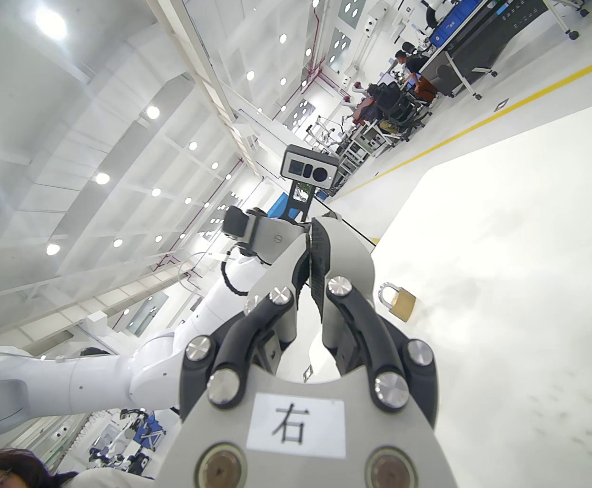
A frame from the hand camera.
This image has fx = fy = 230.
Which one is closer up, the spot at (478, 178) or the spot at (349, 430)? The spot at (349, 430)
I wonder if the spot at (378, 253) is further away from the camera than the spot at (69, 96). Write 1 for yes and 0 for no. 0
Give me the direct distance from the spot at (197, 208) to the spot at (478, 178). 6.34 m
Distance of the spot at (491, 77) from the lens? 2.37 m
